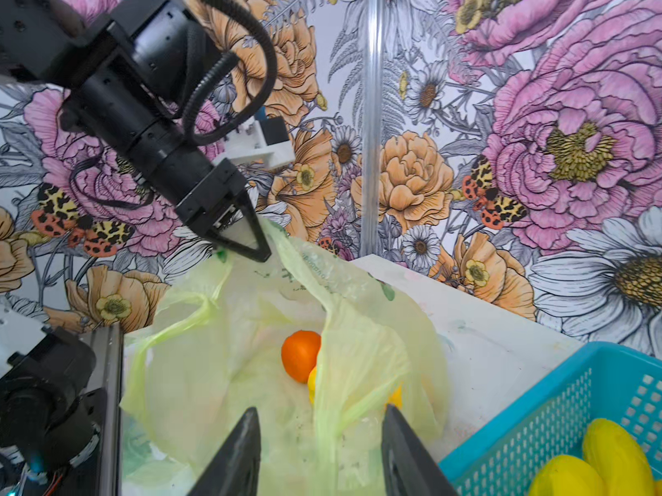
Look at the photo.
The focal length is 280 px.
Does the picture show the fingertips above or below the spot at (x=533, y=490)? Above.
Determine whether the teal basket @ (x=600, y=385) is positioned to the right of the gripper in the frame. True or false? True.
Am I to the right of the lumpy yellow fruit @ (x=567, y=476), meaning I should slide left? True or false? False.
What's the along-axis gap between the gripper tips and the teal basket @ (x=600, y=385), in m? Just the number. 0.170
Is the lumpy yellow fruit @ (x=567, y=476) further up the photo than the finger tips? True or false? False.
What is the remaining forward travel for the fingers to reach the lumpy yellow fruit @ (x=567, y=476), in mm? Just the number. 80
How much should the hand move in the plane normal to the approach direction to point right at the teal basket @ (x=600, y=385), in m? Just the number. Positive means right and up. [0.336, -0.183]
